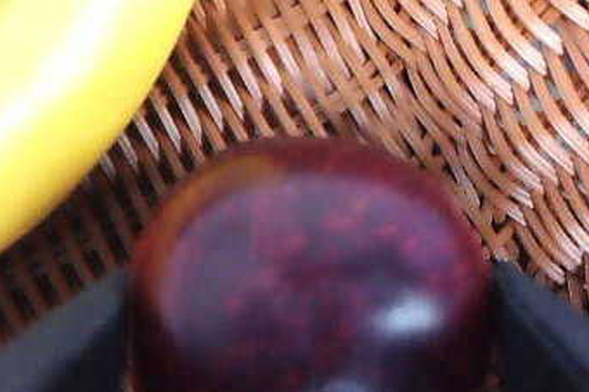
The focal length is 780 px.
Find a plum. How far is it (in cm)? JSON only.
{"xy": [310, 314], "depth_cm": 9.9}
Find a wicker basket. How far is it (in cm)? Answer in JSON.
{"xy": [560, 80], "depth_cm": 15.0}
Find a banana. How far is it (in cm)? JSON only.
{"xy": [42, 26], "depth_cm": 13.7}
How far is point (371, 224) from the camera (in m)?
0.106
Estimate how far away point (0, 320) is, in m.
0.167
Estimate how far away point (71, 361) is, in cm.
9.7
